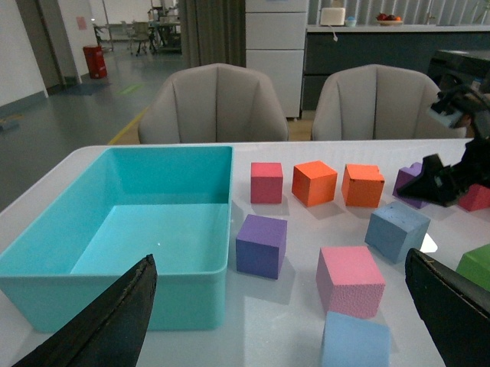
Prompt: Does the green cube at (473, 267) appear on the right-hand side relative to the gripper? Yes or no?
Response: Yes

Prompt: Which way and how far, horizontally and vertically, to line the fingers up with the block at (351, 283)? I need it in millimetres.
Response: Right: 108 mm / down: 187 mm

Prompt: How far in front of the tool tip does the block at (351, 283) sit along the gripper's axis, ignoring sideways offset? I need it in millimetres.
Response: 158 mm

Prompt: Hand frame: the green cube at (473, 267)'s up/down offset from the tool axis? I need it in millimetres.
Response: Down: 195 mm

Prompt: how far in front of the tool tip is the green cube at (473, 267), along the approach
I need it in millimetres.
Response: 189 mm

